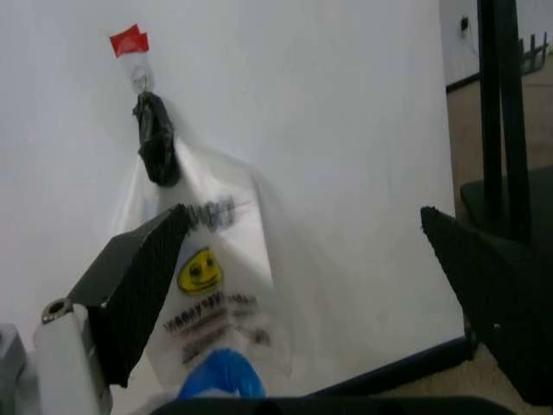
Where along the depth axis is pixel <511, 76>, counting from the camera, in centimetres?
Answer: About 73.5 cm.
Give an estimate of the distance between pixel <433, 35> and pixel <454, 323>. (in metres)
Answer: About 0.454 m.
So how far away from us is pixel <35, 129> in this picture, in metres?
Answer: About 0.487 m.
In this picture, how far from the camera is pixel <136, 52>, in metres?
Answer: About 0.465 m.
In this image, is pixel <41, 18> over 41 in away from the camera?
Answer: No.
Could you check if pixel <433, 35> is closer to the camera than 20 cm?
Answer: No.
